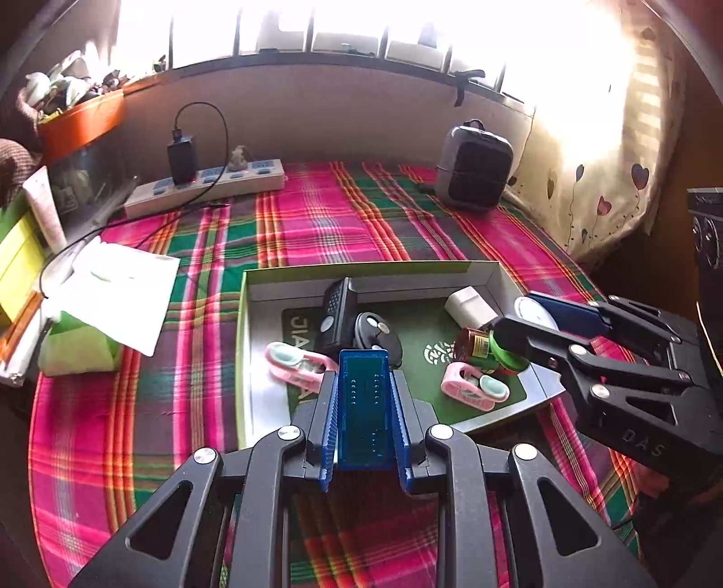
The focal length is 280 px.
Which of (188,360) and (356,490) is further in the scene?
(188,360)

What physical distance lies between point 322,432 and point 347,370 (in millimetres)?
43

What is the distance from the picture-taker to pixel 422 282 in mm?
252

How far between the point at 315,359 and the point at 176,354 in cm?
11.7

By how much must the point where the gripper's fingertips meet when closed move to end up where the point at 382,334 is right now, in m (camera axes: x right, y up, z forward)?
(0.016, 0.015, 0.073)

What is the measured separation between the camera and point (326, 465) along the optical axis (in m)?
0.071

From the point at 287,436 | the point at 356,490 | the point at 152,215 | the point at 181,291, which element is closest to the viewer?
the point at 287,436

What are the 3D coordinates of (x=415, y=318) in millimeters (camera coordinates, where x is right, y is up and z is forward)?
(48, -9, 240)

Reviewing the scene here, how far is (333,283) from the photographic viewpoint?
22.5 cm

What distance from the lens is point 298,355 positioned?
17.5cm

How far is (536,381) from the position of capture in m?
0.210

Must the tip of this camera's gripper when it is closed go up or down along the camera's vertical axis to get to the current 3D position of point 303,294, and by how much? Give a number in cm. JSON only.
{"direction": "up", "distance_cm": 4.6}

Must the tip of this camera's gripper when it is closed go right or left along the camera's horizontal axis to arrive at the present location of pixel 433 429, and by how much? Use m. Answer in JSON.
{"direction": "right", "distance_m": 0.023}

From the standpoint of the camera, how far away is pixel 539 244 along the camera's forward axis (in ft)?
1.293

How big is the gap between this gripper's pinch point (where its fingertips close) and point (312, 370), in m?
0.052

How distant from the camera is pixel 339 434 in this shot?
10.5cm

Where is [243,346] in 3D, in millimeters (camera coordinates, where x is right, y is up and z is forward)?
(-78, -26, 173)

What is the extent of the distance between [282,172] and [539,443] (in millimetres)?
447

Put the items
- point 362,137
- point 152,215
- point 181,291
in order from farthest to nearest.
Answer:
point 362,137 → point 152,215 → point 181,291

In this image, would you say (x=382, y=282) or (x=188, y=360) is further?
(x=382, y=282)

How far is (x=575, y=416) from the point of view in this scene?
0.621 ft

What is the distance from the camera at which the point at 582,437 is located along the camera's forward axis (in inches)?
6.90

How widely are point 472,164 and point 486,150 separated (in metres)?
0.032

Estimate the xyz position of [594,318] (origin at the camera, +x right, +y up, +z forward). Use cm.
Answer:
(13.6, -0.6, 11.9)

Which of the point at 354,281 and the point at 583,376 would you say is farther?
the point at 354,281

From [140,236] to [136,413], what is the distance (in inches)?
9.77

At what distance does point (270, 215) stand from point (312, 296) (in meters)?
0.156
